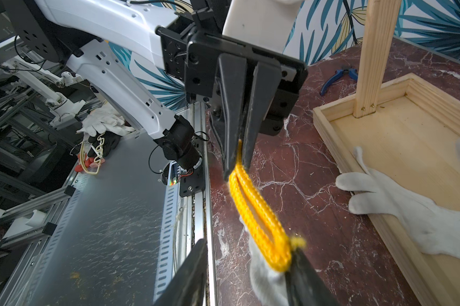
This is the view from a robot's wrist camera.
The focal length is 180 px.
Operator: Suppose the spare glove at (x=413, y=211) gets flicked horizontally so it leaves the picture as soon as possible. Does it go right or left?
Robot: right
Operator: Someone sharing the camera's viewpoint is told to glance toward the tray at (x=393, y=143). With 12 o'clock straight ahead, should they glance nearer 9 o'clock or 3 o'clock?
Robot: 3 o'clock
